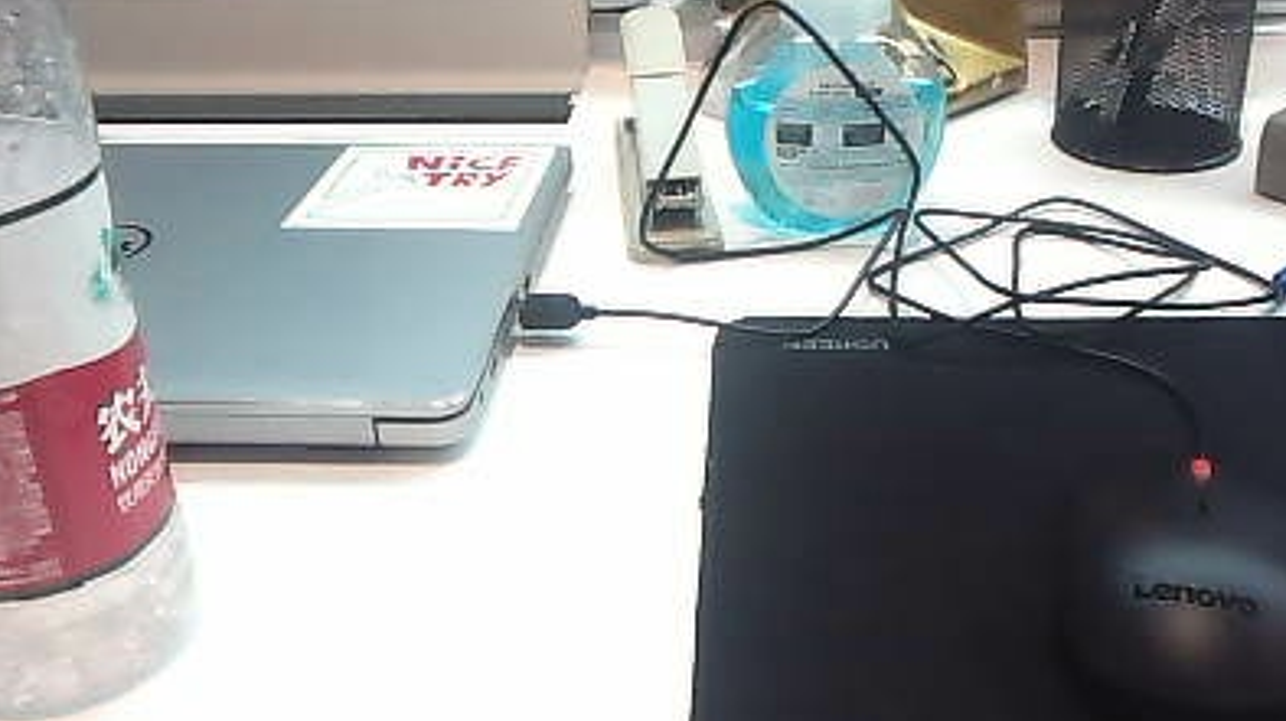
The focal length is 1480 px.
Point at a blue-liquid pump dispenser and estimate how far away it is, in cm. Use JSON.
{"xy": [820, 164], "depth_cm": 57.8}
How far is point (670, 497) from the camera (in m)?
0.431
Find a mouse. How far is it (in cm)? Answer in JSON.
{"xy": [1199, 575], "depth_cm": 34.0}
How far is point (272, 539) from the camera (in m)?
0.417
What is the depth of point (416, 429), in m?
0.444
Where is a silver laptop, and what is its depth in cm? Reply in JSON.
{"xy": [328, 288], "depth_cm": 51.3}
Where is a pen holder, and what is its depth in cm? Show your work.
Pixel: (1153, 50)
Opposite edges: (1060, 29), (1249, 50)
Size in pixels = sqrt((1249 - 1060)^2 + (50 - 29)^2) = 190 px
Actual size: about 7.9 cm
Distance = focal length * actual size / size in pixels = 1480 * 7.9 / 190 = 61.5 cm
